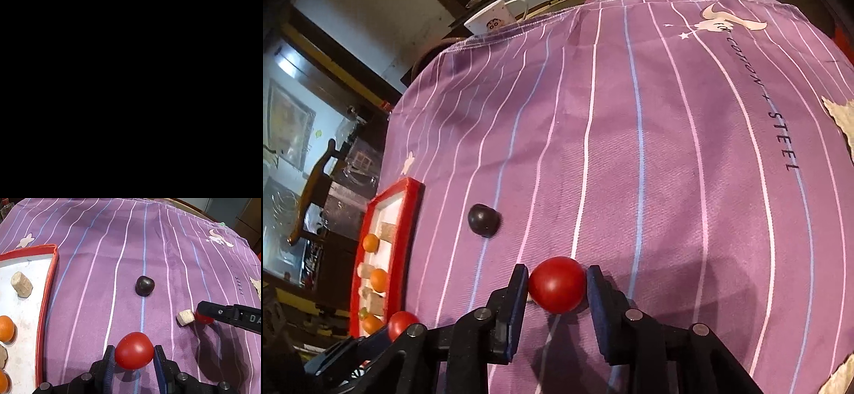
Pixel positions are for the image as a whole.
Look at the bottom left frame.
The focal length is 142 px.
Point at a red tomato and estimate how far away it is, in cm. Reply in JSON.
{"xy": [135, 350], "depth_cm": 10.7}
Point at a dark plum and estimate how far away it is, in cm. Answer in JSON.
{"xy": [144, 286], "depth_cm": 20.1}
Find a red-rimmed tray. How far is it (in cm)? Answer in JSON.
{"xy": [46, 304], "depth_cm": 15.8}
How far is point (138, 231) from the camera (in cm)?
29.5
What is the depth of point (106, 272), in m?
0.220
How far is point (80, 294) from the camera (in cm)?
19.3
